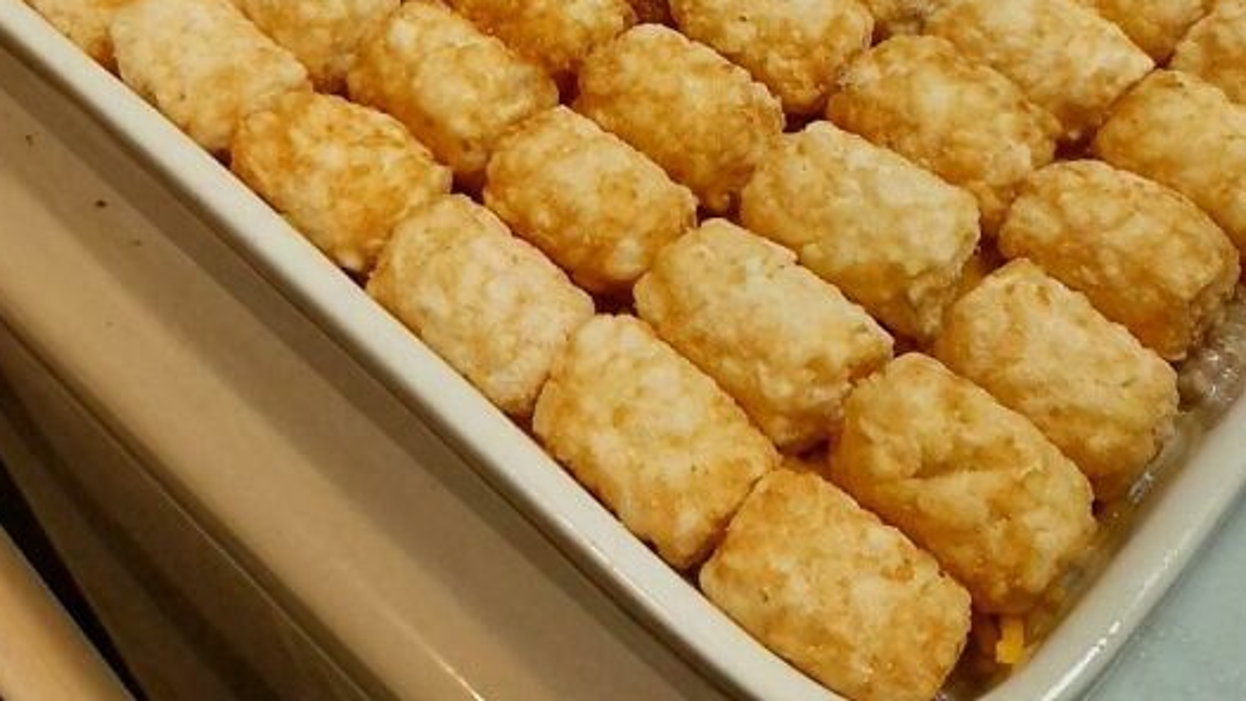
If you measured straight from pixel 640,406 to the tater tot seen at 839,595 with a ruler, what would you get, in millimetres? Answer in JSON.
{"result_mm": 31}

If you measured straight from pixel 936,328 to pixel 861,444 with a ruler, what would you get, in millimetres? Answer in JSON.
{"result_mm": 20}

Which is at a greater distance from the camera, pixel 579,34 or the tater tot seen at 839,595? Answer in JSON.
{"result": "pixel 579,34"}

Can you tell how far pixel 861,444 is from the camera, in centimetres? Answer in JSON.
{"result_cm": 29.0}

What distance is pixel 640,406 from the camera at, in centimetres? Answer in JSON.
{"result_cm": 29.1}

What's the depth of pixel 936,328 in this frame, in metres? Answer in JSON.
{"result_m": 0.303}

